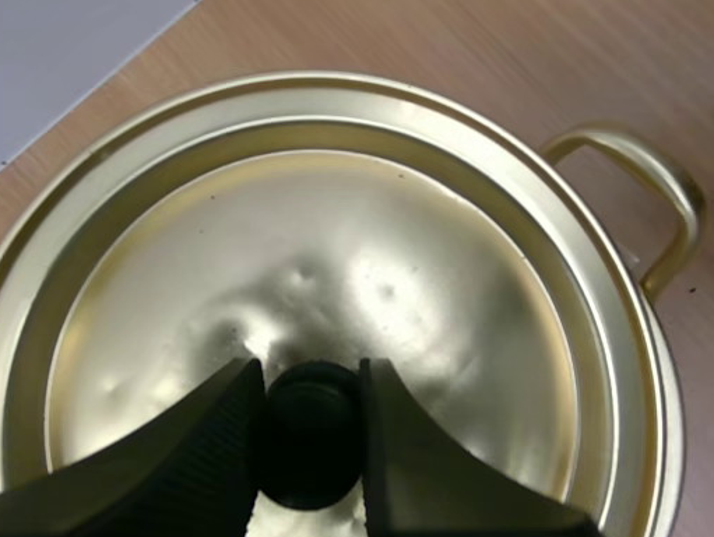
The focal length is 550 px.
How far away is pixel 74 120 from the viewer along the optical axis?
295mm

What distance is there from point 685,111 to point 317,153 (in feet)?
0.597

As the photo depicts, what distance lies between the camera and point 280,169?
0.145 metres

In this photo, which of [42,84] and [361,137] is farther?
[42,84]

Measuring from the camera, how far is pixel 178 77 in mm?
286

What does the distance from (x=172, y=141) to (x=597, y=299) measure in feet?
0.371

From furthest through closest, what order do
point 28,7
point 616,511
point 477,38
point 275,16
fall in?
point 28,7 → point 275,16 → point 477,38 → point 616,511

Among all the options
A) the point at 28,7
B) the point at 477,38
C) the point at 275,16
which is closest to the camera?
the point at 477,38

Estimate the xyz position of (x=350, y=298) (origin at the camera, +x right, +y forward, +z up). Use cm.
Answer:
(-0.2, 14.4, -0.8)

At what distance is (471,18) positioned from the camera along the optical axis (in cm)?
25.7

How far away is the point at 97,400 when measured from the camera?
0.462ft

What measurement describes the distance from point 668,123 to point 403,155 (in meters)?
0.158

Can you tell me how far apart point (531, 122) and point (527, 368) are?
144mm

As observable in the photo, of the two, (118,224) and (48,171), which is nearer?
(118,224)

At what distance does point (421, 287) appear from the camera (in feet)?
0.470

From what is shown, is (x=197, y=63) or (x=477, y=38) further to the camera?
(x=197, y=63)

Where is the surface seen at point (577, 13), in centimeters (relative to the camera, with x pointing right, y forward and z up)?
(10.4, 24.7, 12.0)

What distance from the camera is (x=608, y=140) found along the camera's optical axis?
0.486 feet

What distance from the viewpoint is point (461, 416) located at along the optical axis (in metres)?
0.141

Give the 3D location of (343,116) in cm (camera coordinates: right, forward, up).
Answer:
(-0.4, 13.9, 3.9)

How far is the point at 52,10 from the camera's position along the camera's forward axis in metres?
0.299

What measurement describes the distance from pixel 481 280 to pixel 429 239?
0.056 feet

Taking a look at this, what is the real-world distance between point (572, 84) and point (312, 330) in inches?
7.09
